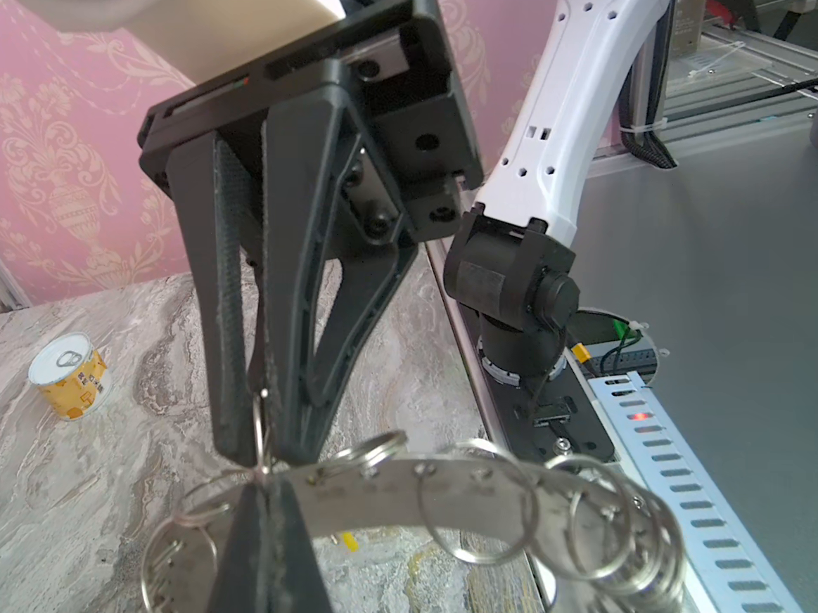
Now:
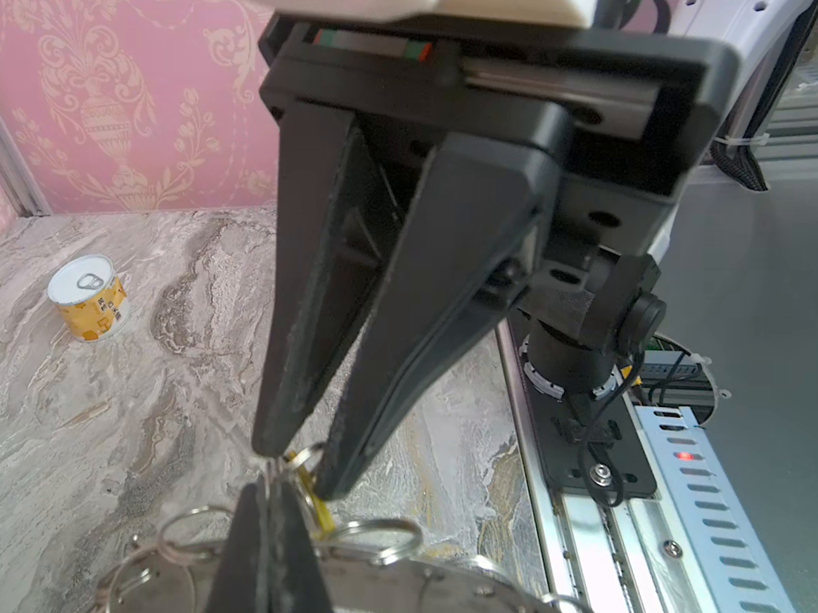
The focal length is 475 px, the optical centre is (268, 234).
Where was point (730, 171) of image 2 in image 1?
[642, 155]
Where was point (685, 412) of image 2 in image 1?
[632, 376]
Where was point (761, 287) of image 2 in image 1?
[683, 252]
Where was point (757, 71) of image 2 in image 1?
[635, 67]
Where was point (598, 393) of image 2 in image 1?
[552, 373]
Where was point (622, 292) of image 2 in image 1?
[528, 269]
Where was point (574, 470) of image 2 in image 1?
[540, 449]
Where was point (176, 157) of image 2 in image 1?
[144, 230]
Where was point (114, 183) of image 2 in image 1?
[89, 265]
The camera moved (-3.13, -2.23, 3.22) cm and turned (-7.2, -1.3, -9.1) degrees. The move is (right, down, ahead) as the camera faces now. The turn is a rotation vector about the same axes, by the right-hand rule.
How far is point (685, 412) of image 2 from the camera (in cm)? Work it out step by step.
Same point in image 1: (632, 376)
Lens distortion: small, but non-square pixels can throw off triangulation
Estimated depth: about 37.7 cm
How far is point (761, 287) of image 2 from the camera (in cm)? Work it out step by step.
Same point in image 1: (683, 252)
Lens distortion: small
Without the rotation = (683, 252) rotated by (7.2, 1.3, 9.1) degrees = (696, 260)
Shift in x = 696 - 761 = -65 px
Pixels from centre = 696 - 268 = 428 px
Depth = (focal length * move right - pixels from centre * move ahead) / shift = (475 * (-3.13) - 428 * 3.22) / (-65) = (-1486.75 - 1378.16) / (-65) = -2864.91 / (-65) = 44.1 cm
